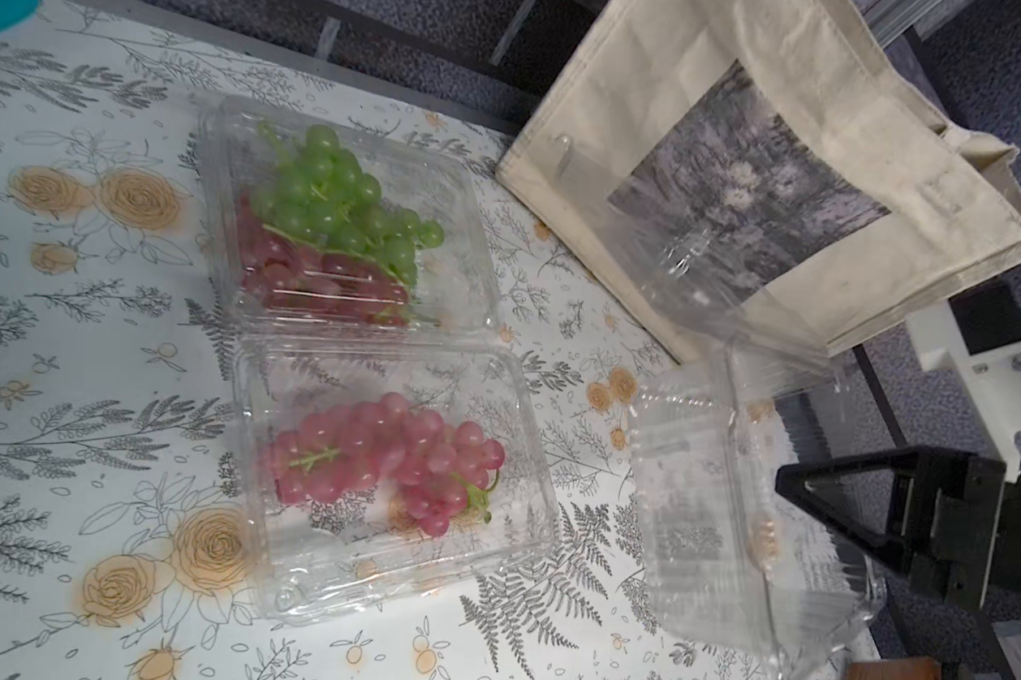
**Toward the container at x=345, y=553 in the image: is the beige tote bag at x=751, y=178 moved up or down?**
down

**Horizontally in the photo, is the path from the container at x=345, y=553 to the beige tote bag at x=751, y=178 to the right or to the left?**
right

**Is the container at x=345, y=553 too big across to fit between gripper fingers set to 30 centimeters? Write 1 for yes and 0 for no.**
0

